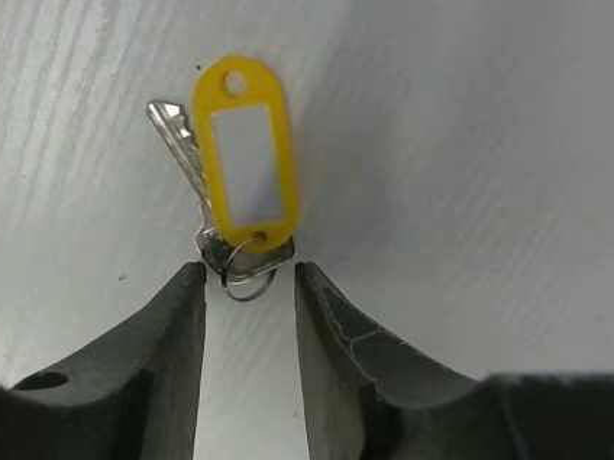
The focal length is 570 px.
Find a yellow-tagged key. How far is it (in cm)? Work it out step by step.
Location: (239, 104)
Edges: (231, 56), (261, 251)
Span in pixels = √((261 − 231)² + (251 − 56)²) = 197 px
True span ≈ 5.0 cm
Depth = focal length × true span / span in pixels = 570 × 5.0 / 197 = 14.5 cm
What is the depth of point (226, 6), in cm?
13.2
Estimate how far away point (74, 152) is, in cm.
14.6
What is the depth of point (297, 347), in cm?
16.2
